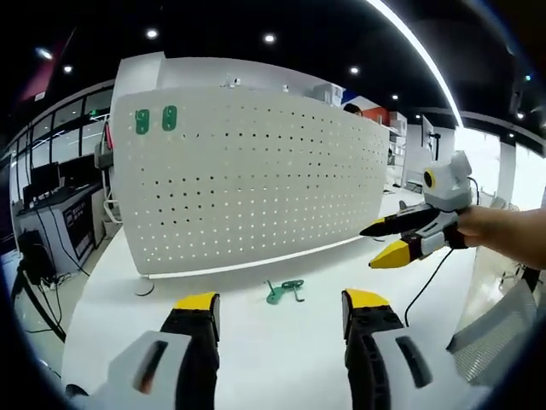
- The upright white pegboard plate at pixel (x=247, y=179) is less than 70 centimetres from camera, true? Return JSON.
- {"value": true}
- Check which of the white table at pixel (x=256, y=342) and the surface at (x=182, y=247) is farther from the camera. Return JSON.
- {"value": "surface at (x=182, y=247)"}
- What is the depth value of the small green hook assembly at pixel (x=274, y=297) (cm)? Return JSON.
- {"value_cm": 30.3}
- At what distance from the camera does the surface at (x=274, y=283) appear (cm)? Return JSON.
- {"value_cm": 34.8}
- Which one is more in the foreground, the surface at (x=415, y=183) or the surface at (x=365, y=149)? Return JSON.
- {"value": "surface at (x=365, y=149)"}
